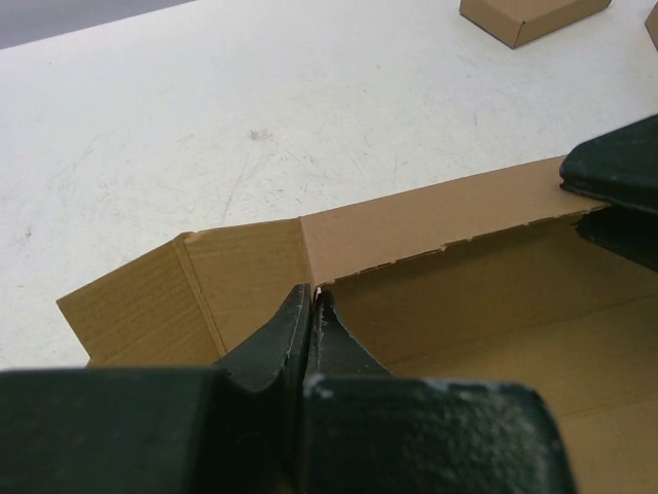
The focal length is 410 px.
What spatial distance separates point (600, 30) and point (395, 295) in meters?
0.415

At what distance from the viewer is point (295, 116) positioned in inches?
14.18

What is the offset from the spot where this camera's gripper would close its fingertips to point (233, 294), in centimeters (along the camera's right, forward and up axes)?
(-3.6, 3.1, -0.2)

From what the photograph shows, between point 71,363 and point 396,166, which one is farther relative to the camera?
point 396,166

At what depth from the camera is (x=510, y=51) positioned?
1.294 ft

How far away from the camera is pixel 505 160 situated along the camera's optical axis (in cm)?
31.8

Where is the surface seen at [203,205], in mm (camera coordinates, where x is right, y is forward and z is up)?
(-95, 311, 36)

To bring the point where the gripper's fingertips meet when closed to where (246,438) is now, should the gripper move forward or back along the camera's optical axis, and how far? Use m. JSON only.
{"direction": "back", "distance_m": 0.100}

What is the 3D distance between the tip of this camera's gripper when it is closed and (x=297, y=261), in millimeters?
29

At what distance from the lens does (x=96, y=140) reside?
14.12 inches

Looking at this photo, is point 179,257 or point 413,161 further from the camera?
point 413,161

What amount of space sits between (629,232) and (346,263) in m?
0.092

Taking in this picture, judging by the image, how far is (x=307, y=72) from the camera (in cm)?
39.5

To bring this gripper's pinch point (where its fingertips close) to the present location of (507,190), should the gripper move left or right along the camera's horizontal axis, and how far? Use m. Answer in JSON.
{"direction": "right", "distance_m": 0.069}

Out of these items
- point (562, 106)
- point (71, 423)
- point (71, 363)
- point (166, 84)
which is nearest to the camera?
point (71, 423)

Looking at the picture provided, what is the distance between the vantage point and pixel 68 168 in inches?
13.47

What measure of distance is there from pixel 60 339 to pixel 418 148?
0.294m

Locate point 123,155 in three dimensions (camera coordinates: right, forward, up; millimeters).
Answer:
(-175, 346, 82)

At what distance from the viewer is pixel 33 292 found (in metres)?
0.278

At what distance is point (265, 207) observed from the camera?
12.06 inches

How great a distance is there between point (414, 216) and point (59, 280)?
0.262 m

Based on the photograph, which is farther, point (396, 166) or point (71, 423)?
point (396, 166)

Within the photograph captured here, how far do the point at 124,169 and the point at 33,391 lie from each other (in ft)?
1.142

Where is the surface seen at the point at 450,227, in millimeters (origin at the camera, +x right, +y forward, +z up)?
(40, 131, 8)

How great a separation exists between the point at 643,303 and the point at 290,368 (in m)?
0.201

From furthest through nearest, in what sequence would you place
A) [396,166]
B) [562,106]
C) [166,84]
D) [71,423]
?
1. [166,84]
2. [562,106]
3. [396,166]
4. [71,423]

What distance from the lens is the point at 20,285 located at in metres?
0.282
